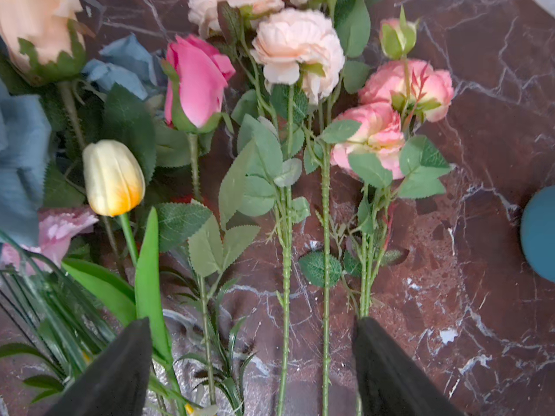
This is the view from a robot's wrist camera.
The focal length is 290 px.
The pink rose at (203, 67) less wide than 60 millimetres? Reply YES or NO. YES.
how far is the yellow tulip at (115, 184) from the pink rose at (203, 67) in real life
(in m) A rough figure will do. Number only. 0.09
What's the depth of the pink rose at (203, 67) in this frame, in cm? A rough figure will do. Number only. 18
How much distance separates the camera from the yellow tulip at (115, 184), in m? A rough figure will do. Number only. 0.18
